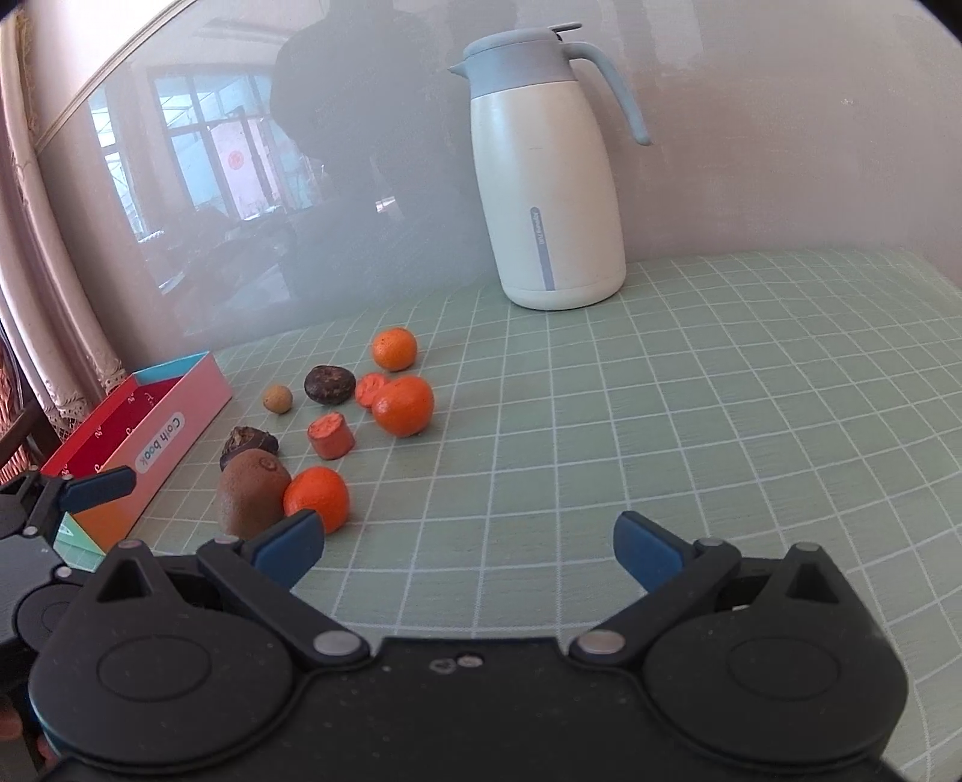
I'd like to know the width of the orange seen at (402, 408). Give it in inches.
1.7in.
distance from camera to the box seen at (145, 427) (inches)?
13.2in.
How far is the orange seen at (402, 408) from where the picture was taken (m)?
0.297m.
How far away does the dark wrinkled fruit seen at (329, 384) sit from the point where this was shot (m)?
0.370m.
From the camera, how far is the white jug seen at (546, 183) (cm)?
35.1cm.
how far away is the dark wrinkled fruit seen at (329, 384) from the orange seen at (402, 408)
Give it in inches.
4.2in.
